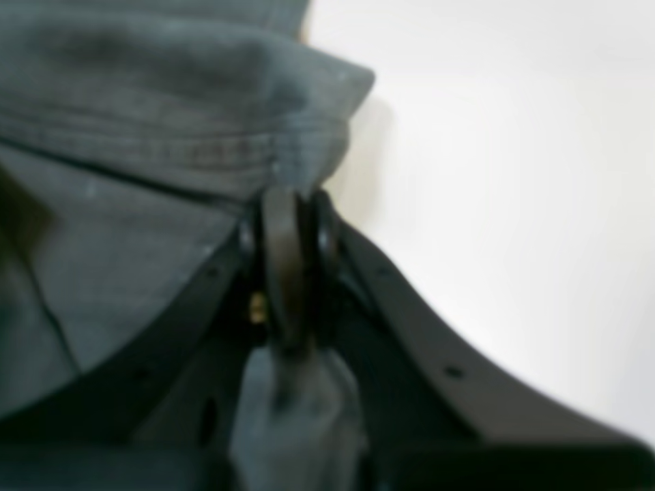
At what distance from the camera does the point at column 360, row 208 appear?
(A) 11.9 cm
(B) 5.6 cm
(A)

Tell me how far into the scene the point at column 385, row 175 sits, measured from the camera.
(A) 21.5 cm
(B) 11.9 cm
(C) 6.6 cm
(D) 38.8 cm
(B)

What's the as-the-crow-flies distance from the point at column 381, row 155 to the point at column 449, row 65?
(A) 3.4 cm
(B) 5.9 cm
(A)

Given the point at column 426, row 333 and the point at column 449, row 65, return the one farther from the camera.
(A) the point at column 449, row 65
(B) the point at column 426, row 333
(A)

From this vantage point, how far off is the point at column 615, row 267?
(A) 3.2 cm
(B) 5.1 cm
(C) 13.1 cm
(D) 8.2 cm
(C)

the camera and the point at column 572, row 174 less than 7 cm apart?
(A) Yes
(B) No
(B)

